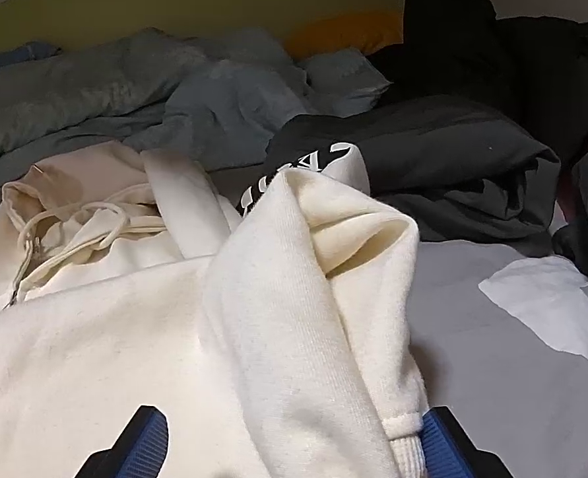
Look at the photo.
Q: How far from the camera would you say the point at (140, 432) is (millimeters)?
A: The depth is 91 mm.
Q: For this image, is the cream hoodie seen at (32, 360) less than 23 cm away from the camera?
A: yes
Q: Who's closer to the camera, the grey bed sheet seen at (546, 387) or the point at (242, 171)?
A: The closer one is the grey bed sheet seen at (546, 387).
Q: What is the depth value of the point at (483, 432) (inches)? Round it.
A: Estimated at 6 in.
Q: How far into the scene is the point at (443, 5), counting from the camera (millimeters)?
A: The camera is 576 mm from the point at (443, 5).
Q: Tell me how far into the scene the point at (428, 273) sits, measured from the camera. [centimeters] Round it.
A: Estimated at 28 cm.
